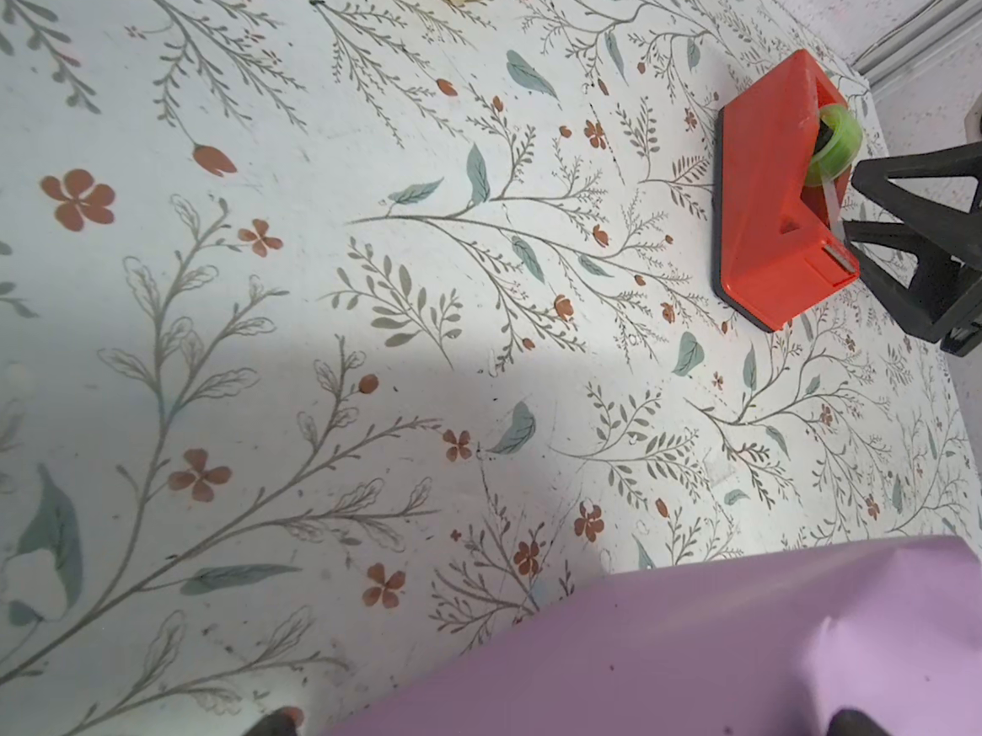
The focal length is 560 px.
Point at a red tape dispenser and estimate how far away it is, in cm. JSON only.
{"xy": [786, 132], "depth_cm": 34.8}
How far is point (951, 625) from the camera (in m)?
0.12
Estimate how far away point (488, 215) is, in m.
0.25
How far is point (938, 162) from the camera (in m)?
0.29
